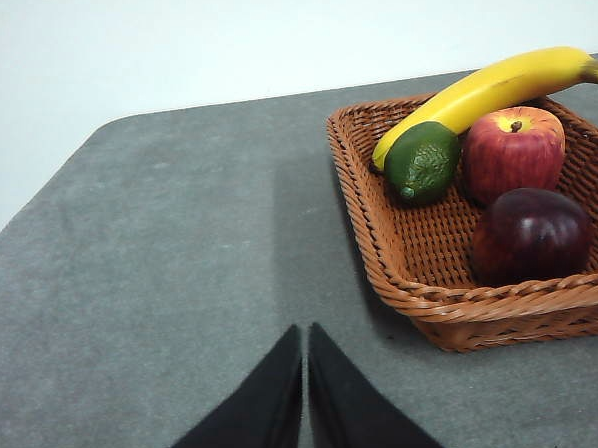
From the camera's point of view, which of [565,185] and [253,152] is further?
[253,152]

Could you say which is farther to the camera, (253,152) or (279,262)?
(253,152)

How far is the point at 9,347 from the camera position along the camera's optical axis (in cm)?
30.2

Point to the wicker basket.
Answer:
[408, 278]

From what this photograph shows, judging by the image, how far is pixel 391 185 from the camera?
0.357 meters

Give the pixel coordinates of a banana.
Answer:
(488,88)

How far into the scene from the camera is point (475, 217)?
1.137 ft

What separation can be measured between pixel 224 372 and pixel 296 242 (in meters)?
0.131

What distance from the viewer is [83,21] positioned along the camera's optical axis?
0.636 m

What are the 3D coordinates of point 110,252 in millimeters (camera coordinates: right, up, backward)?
(-158, -24, -384)

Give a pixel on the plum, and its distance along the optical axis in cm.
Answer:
(530, 235), 24.2 cm

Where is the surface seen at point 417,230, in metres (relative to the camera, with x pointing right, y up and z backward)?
(0.089, -0.005, -0.340)

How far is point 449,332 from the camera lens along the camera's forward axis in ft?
0.757

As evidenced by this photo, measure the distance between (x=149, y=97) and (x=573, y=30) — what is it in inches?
25.37

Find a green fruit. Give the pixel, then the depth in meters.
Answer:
[420,161], 0.341 meters

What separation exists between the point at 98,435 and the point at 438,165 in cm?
28.0

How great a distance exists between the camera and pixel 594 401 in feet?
0.723

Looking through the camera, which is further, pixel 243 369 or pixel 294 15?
pixel 294 15

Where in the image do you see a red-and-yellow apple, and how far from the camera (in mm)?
(513, 153), 309 mm

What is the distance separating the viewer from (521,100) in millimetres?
389

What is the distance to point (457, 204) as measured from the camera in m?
0.363
